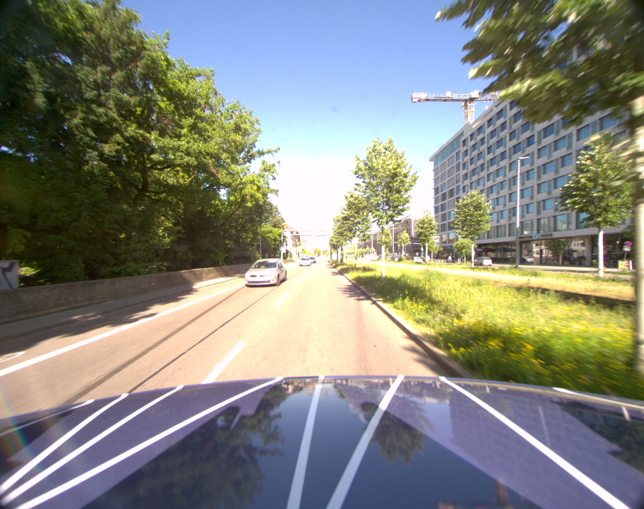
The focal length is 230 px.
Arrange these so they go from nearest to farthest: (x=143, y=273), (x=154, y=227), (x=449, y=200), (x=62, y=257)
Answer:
(x=62, y=257) < (x=143, y=273) < (x=154, y=227) < (x=449, y=200)

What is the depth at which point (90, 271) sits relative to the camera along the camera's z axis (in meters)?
8.95

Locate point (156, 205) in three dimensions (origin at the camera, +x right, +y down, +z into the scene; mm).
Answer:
(-9115, -2697, 12942)

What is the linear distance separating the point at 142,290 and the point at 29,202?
427cm

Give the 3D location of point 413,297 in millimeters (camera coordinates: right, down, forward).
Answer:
(2802, 1330, 7169)

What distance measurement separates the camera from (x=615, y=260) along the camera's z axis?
5.30 m

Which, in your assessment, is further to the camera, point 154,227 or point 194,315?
point 154,227

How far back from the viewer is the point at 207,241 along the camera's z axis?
16638mm

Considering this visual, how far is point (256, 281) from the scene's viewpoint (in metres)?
11.9

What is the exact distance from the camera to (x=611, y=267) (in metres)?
5.44

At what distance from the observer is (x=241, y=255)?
996 inches

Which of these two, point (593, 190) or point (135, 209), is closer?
point (135, 209)

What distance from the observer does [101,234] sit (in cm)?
856

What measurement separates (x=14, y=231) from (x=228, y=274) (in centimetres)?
1227

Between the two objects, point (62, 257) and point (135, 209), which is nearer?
point (62, 257)

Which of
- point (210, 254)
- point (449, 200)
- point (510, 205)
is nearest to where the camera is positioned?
point (210, 254)

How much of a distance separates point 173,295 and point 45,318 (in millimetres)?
4262

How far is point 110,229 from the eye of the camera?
8421 mm

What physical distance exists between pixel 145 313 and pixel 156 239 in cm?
493

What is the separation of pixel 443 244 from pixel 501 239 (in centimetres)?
2625

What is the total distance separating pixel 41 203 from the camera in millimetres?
6997

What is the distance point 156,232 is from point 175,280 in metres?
2.47

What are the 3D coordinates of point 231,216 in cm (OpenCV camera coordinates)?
(-797, -333, 2068)
